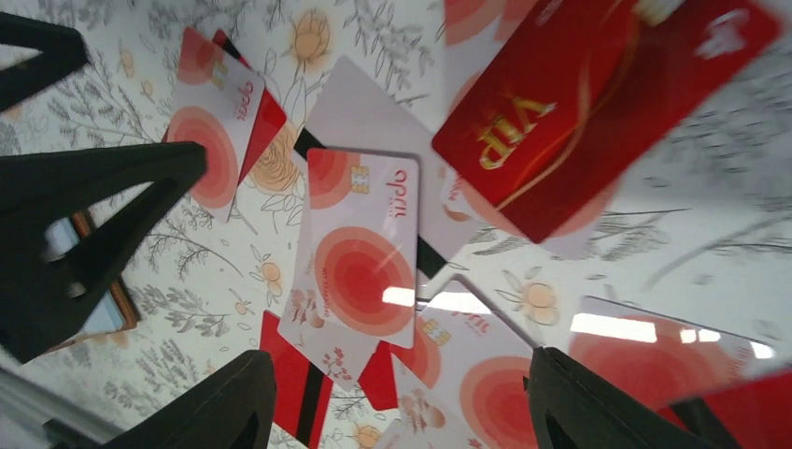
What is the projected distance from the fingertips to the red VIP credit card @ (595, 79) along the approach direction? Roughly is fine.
2 inches
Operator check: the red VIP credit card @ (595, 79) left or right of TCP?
Right
